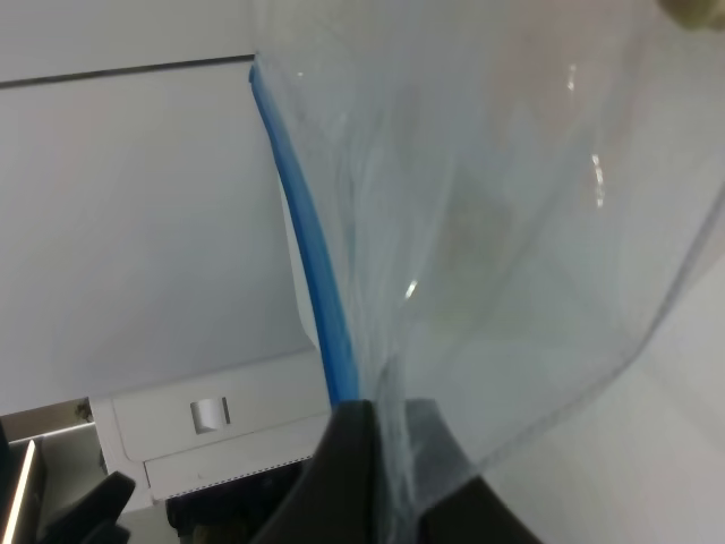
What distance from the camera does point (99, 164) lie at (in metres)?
0.730
